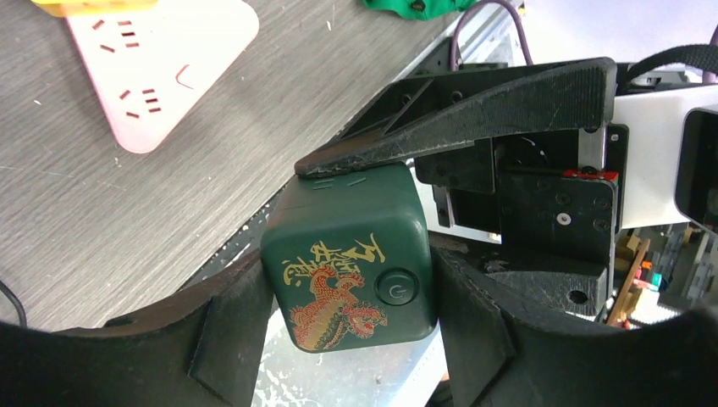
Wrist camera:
pos of the dark green cube plug relative to cam, x right, y down, z forward, in cm

(-0.4, 1.0, 11.7)

What are the camera-frame x, y, z coordinates of the pink power strip, in cm? The axes are x right, y down, z forward.

(-13.1, -10.2, 23.9)

